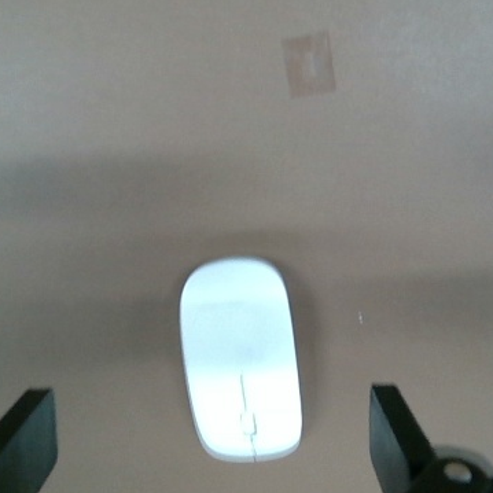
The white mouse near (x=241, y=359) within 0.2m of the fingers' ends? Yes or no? Yes
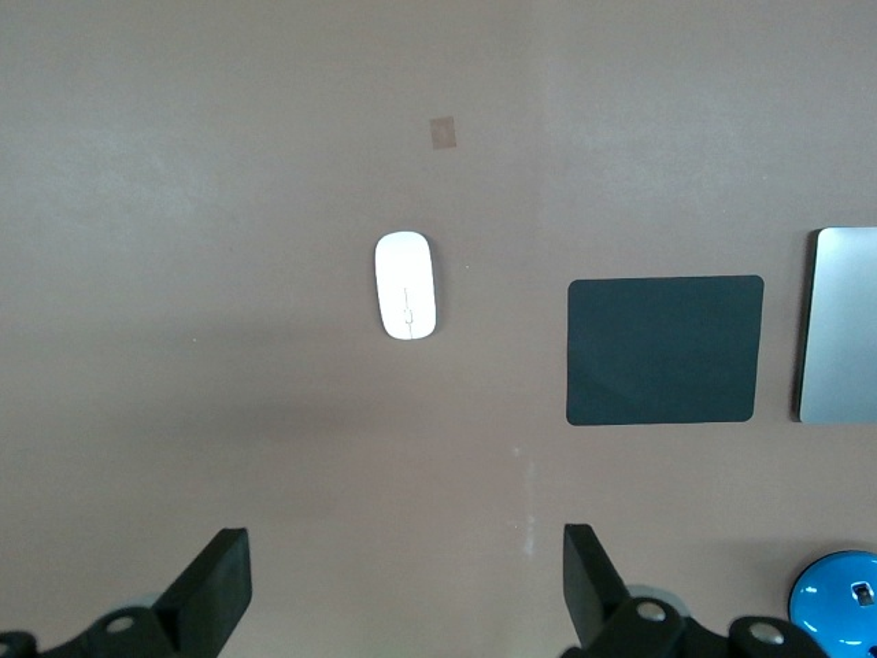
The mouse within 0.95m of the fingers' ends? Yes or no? Yes
